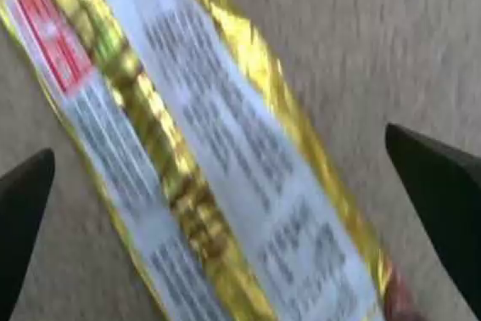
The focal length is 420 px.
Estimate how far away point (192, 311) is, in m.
0.139
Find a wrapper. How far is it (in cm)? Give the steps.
Position in the image: (198, 173)
Edge pixels: (111, 217), (303, 110)
Apparent size = √((303 - 111)² + (217 - 110)²) = 220 px
True size ≈ 7.5 cm
Depth = focal length × true size / apparent size = 420 × 7.5 / 220 = 14.3 cm
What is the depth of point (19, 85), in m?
0.144
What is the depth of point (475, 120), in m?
0.169
